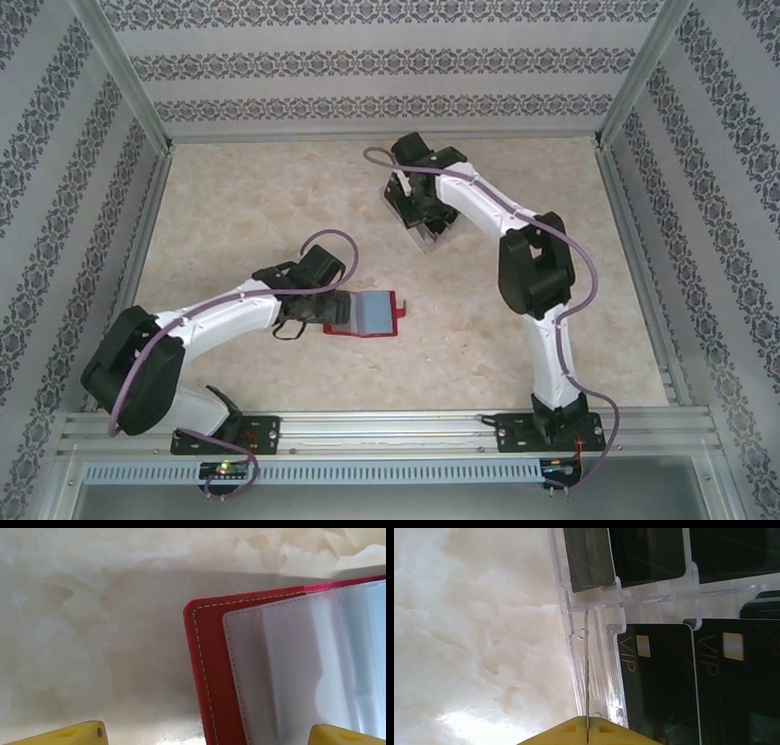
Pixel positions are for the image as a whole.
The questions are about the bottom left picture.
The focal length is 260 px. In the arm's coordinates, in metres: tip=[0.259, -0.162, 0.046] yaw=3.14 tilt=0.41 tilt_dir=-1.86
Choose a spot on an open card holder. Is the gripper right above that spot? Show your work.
Open card holder: pixel (205, 678)
Where the gripper would land: (200, 711)
Gap right in the image ≈ 0.002 m
Gap up in the image ≈ 0.016 m
Image right, in the arm's axes = (cos(yaw), sin(yaw)) = (cos(3.14), sin(3.14)) = (-1.000, 0.002)
Image up, in the arm's axes = (-sin(yaw), cos(yaw)) = (-0.002, -1.000)
Move = gap right × image right + gap up × image up = 0.002 × (-1.000, 0.002) + 0.016 × (-0.002, -1.000) = (-0.002, -0.016) m
New position = tip + move = (0.259, -0.162) + (-0.002, -0.016) = (0.257, -0.178) m
Distance to move = √((-0.002)² + (-0.016)²) = 0.016 m
Lined up (within 0.02 m)? 0.016 < 0.02, so yes
